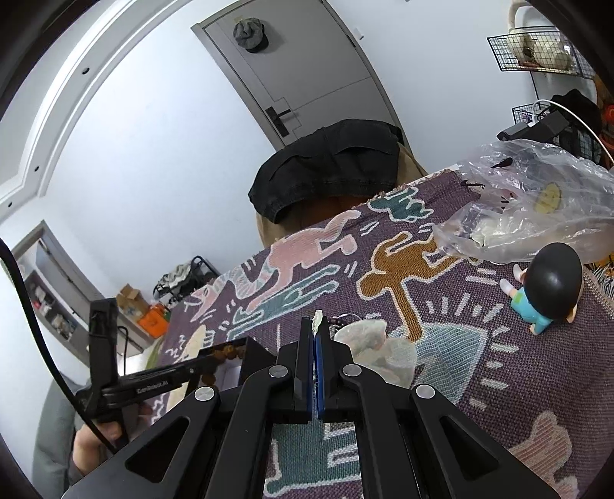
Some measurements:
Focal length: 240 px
Less than 0.55 m between the lens and pixel 323,95? -> no
Less than 0.3 m between the lens and pixel 461,296? -> yes
Less than 3 m between the lens and pixel 408,117? -> yes
Less than 0.5 m between the lens and pixel 412,319? -> yes
Less than 1 m between the lens and pixel 286,185? -> yes
Less than 0.1 m between the lens and pixel 473,366? -> no
Pixel 127,158 — depth? In m, please. -> 1.336 m
